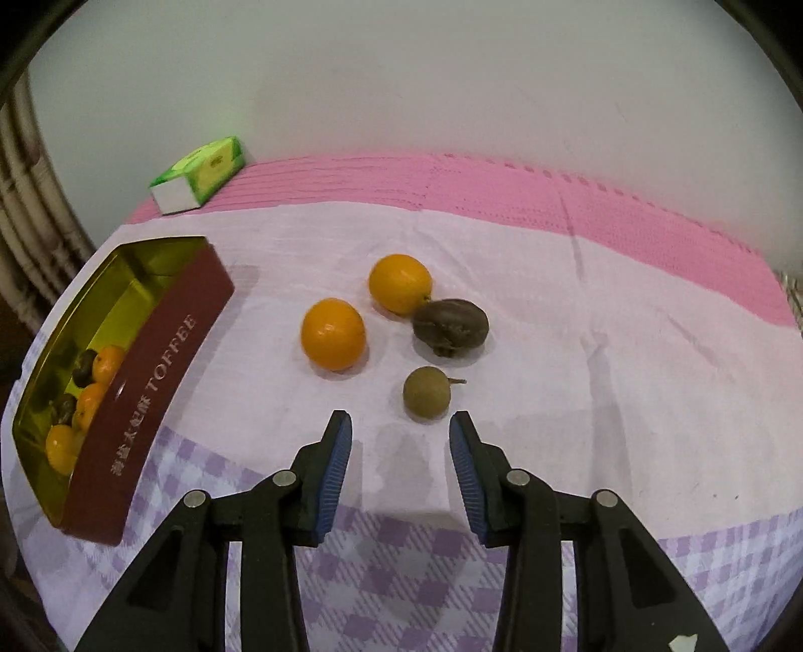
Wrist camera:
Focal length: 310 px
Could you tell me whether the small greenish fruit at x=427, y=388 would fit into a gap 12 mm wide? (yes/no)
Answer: no
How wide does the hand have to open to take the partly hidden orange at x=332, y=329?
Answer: It measures about 36 mm.
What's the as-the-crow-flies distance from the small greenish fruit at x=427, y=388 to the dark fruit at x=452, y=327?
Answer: It's about 34 mm.
